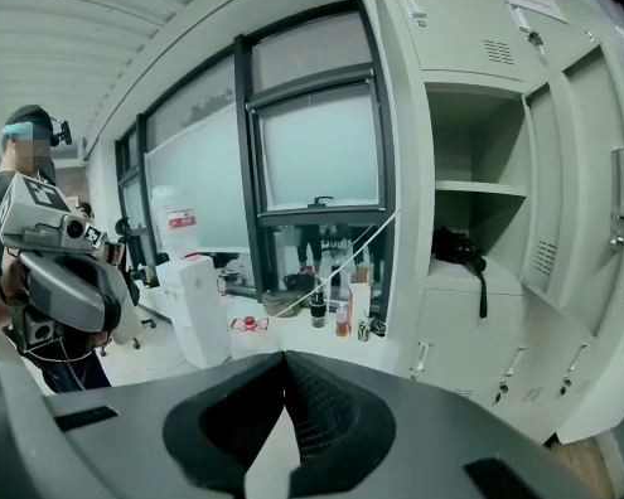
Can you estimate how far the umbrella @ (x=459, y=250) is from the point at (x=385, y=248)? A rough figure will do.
approximately 67 centimetres
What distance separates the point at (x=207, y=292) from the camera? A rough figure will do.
approximately 112 centimetres
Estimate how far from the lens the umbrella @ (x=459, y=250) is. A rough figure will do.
approximately 47 centimetres
